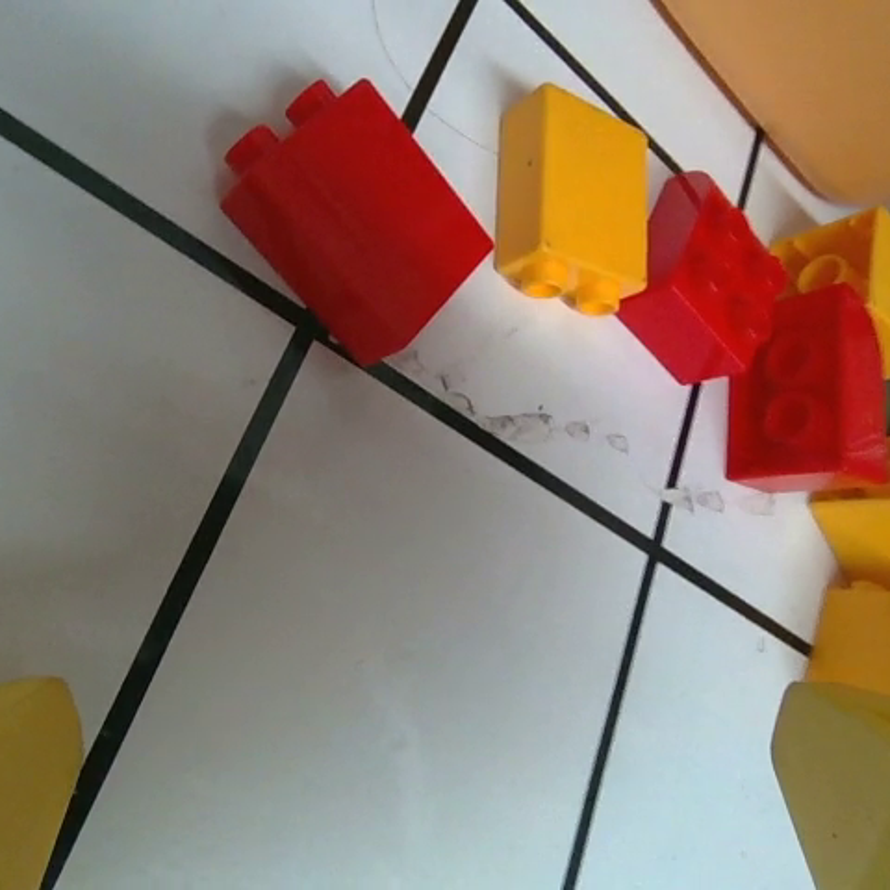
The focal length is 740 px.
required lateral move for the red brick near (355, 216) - left
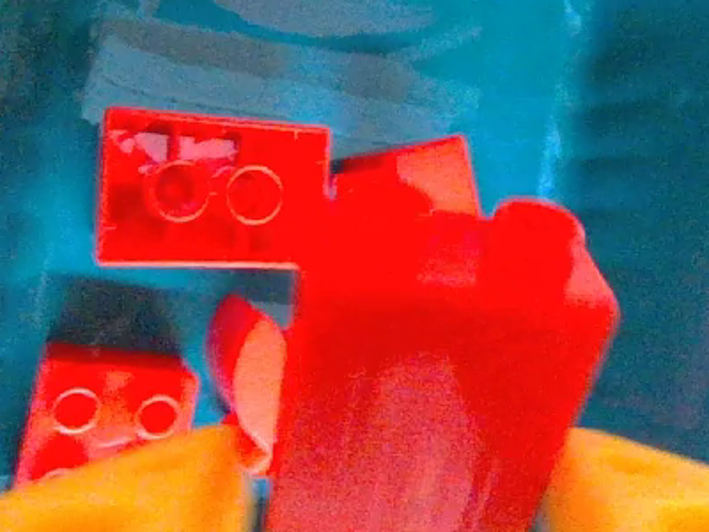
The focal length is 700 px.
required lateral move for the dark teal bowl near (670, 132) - right
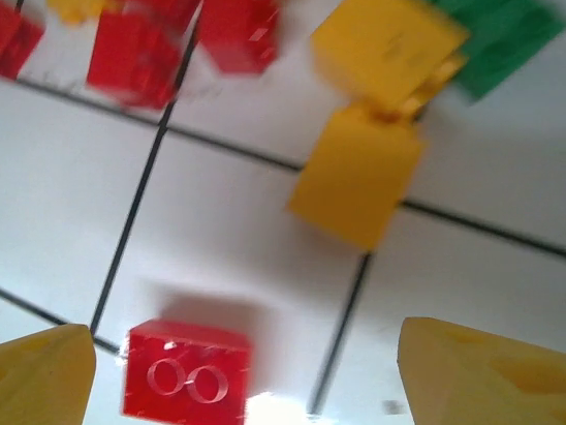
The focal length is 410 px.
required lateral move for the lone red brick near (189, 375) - left
